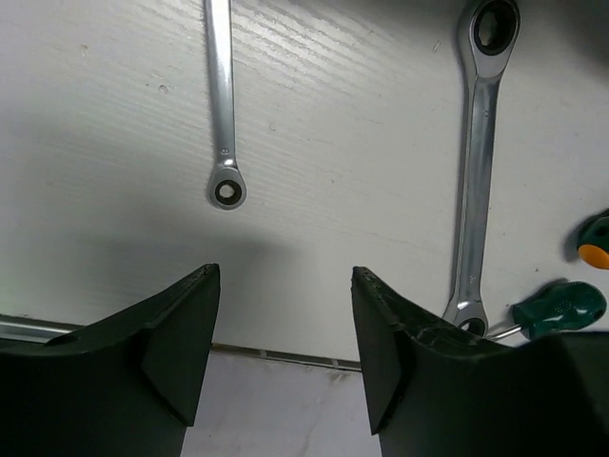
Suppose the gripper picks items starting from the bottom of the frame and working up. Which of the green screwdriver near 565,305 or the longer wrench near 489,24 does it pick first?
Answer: the green screwdriver
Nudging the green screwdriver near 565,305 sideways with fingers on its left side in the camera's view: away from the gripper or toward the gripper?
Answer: away from the gripper
